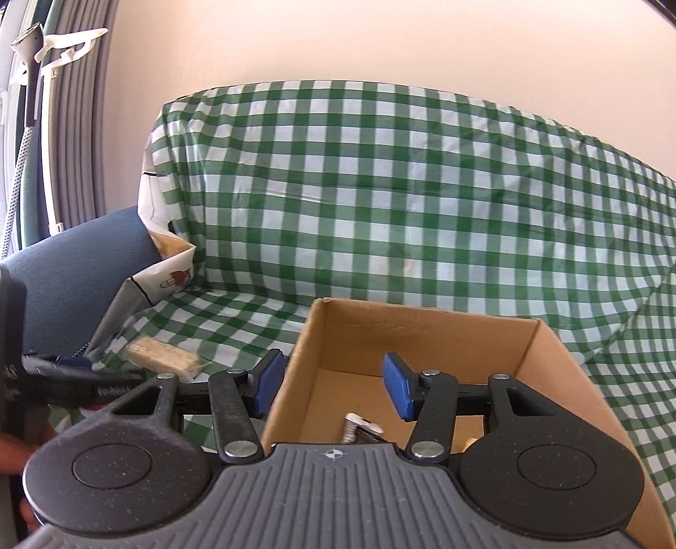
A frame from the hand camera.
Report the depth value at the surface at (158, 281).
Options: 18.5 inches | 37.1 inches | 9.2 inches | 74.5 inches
18.5 inches
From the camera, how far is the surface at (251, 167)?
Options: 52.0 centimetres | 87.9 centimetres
52.0 centimetres
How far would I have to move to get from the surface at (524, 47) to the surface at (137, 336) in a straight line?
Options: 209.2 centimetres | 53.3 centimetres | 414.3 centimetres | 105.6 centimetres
105.6 centimetres
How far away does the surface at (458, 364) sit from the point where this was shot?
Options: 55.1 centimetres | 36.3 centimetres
36.3 centimetres
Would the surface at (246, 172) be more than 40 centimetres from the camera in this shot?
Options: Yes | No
Yes
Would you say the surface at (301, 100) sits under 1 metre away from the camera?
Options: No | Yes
Yes
